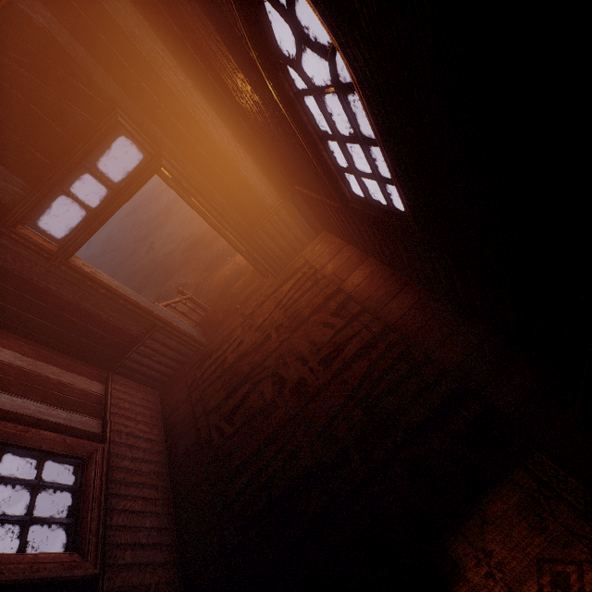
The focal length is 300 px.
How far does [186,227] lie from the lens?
1152cm

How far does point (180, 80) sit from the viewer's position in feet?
10.2

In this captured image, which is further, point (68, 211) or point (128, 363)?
point (68, 211)

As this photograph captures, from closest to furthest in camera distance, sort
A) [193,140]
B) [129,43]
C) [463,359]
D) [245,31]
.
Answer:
[245,31]
[463,359]
[129,43]
[193,140]

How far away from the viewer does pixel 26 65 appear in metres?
2.60

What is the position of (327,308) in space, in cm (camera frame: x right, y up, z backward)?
(40, -16, -373)

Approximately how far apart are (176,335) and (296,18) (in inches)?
154

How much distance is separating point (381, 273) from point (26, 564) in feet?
13.0

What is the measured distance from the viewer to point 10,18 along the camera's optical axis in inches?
96.1

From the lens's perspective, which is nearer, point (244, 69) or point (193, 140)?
point (244, 69)

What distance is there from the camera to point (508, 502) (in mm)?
1922

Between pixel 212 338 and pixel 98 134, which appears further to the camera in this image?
pixel 212 338

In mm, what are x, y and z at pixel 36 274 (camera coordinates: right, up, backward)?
(-2940, 246, -3354)

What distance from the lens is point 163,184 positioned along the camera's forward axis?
18594mm

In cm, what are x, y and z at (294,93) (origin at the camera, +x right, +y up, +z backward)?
(-1, 156, -229)

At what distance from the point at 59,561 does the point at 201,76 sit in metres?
4.52

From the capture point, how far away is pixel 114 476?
123 inches

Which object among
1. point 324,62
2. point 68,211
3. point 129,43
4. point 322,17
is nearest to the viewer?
point 322,17

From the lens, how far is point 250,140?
145 inches

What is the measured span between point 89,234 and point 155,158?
3.72ft

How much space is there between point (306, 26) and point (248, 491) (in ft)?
86.9

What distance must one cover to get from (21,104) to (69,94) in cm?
40

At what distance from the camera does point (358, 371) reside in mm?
3014
